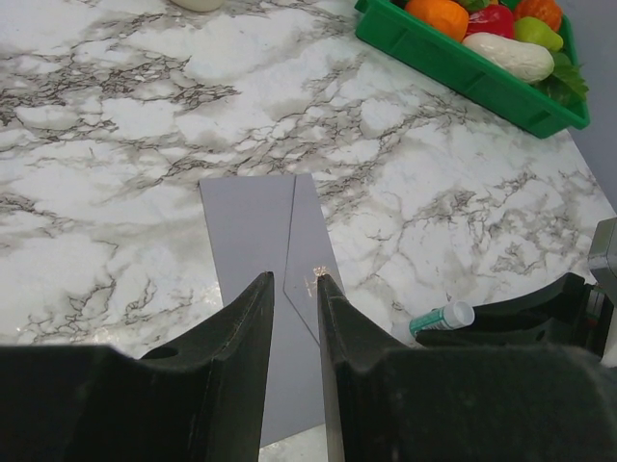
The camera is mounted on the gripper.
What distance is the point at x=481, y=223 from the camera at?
45.9 centimetres.

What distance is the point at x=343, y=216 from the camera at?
37.7 centimetres.

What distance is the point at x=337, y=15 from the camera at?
48.2 centimetres.

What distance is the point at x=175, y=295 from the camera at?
28.7 centimetres.

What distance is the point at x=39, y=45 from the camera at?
30.9 centimetres.

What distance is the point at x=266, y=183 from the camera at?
35.3 centimetres.

